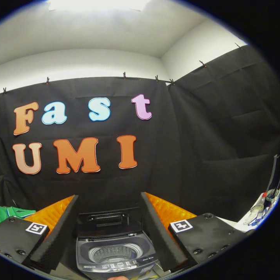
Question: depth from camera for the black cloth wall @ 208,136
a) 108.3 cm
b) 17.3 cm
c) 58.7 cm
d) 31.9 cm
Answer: a) 108.3 cm

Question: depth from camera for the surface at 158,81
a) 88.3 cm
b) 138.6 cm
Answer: b) 138.6 cm

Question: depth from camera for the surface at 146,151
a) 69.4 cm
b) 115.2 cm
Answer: b) 115.2 cm

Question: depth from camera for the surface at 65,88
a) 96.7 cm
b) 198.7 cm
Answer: a) 96.7 cm

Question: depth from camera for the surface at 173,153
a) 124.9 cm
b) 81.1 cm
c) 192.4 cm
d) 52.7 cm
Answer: a) 124.9 cm

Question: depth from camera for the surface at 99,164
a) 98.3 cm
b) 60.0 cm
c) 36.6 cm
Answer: a) 98.3 cm

